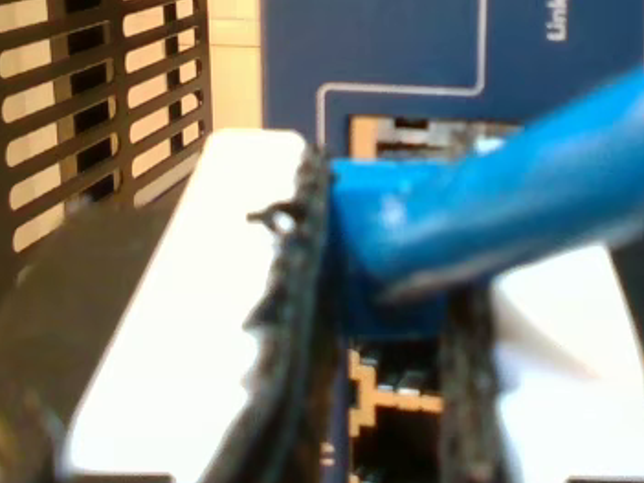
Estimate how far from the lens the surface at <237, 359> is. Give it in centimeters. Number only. 7.6
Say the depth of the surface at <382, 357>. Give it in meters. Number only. 0.118
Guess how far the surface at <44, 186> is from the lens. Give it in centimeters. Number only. 38.4
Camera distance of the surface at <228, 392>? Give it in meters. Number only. 0.073
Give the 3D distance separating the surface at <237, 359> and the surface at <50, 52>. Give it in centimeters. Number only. 32.1
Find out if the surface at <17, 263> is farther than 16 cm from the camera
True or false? true
